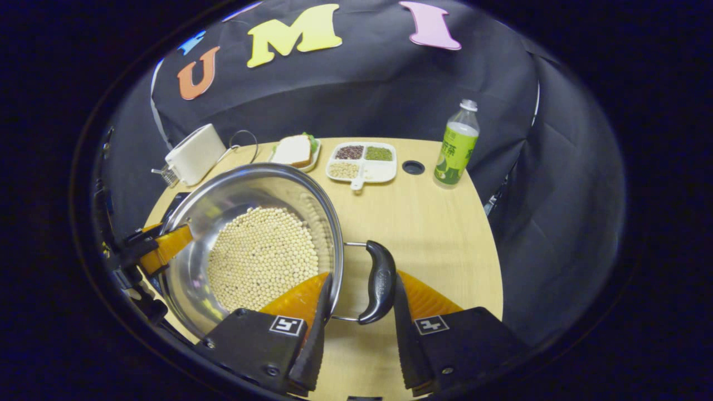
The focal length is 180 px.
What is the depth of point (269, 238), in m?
0.215
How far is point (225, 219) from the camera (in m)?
0.223
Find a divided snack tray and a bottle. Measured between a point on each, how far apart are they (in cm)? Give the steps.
Divided snack tray: at (377, 170), depth ≈ 39.4 cm
Bottle: at (461, 134), depth ≈ 24.7 cm
Gap in the image plane ≈ 14.1 cm
Depth gap = 39.4 - 24.7 = 14.7 cm
Total distance = √(gap in the image plane² + depth gap²) = √(14.1² + 14.7²) = 20.4 cm
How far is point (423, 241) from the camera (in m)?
0.281
